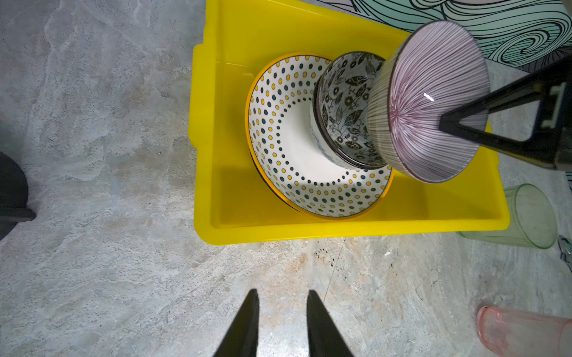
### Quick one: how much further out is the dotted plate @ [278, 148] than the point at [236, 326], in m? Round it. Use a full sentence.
Depth-wise, the dotted plate @ [278, 148] exceeds the point at [236, 326] by 0.18 m.

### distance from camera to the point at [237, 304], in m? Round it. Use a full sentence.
The point at [237, 304] has a depth from the camera of 0.24 m.

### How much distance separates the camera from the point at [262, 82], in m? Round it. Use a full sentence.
The photo places the point at [262, 82] at a depth of 0.23 m.

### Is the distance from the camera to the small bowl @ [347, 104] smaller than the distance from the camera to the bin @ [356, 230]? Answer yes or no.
no

